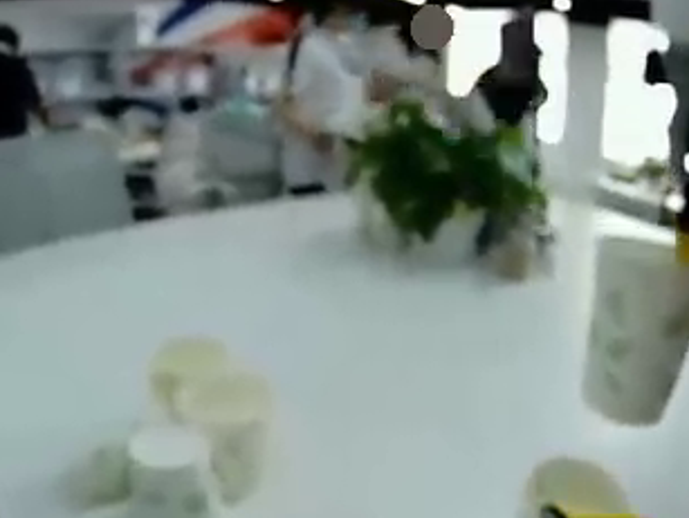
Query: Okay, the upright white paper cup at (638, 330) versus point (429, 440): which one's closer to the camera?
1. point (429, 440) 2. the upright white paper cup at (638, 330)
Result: 2. the upright white paper cup at (638, 330)
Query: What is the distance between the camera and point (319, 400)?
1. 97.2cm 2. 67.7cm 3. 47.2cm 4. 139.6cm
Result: 3. 47.2cm
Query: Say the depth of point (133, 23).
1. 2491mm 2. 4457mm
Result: 2. 4457mm
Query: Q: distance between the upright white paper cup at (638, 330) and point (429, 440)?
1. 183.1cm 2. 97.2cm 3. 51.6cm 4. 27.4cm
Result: 4. 27.4cm
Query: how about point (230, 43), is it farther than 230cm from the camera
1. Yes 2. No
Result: 1. Yes
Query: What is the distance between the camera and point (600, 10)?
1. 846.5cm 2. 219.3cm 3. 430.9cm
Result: 3. 430.9cm
